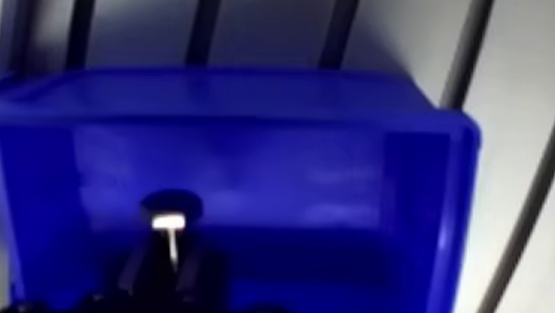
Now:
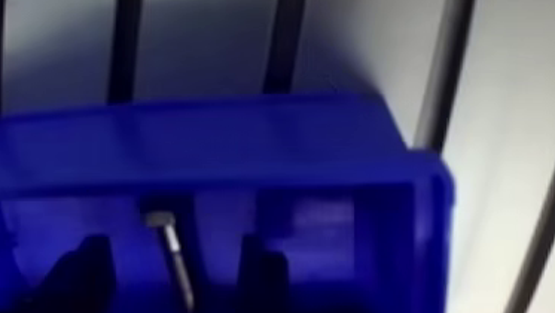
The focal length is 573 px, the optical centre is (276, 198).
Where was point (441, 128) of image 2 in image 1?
[458, 104]
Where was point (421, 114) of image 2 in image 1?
[443, 93]
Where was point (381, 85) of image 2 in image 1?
[412, 69]
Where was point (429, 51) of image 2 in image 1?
[452, 46]
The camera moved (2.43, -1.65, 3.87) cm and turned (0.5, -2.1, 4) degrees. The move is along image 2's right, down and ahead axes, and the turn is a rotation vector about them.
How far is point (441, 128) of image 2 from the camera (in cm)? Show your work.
Same point in image 1: (458, 104)
Lens distortion: too large to triangulate
Depth ≈ 17.7 cm
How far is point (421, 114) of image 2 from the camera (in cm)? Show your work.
Same point in image 1: (443, 93)
Lens distortion: too large to triangulate
Depth ≈ 17.8 cm
